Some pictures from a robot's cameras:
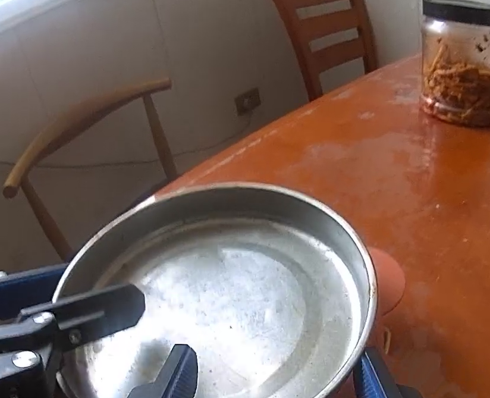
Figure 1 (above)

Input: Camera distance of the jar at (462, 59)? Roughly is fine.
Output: 31 cm
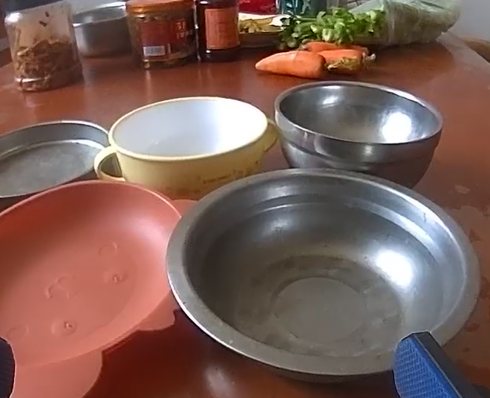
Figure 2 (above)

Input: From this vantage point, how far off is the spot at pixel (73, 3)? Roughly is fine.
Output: 131 cm
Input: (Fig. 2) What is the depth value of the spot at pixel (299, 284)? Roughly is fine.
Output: 25 cm
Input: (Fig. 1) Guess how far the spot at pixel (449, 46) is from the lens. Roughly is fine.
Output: 31 cm
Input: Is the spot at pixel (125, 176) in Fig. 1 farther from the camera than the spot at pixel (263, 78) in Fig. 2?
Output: Yes
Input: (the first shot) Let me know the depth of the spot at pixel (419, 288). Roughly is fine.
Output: 19 cm
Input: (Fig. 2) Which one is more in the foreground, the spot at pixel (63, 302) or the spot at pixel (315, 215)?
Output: The spot at pixel (63, 302)
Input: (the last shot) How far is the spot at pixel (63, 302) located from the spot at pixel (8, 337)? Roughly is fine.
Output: 4 cm
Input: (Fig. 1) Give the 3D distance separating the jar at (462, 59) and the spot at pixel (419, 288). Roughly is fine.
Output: 26 cm
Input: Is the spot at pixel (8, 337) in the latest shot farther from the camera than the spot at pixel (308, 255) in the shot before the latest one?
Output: Yes
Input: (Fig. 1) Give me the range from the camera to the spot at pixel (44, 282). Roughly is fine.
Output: 15 cm
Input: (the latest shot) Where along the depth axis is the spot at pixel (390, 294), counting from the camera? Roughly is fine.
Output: 23 cm
